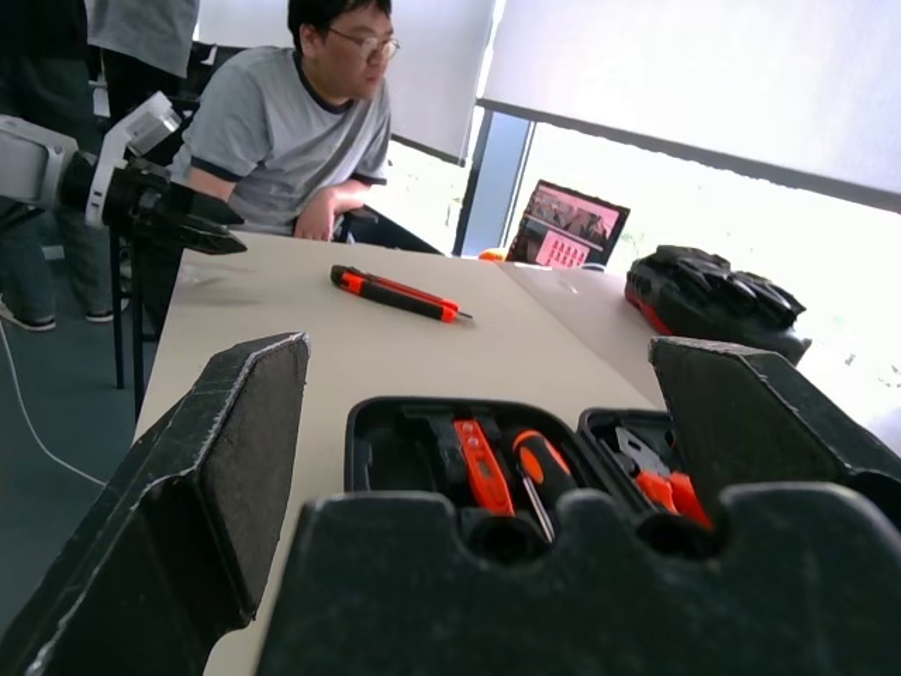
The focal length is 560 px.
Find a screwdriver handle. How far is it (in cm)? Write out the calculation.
Pixel: (537, 457)
Endpoints: (525, 474), (558, 452)
Size in the image = sqrt((558 - 525)^2 + (474 - 452)^2) = 40 px
Physical size: about 2.3 cm
Depth = focal length * physical size / size in the image = 560 * 2.3 / 40 = 32.2 cm
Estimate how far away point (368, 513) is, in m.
0.049
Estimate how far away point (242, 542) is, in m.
0.065
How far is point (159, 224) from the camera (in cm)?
44.4
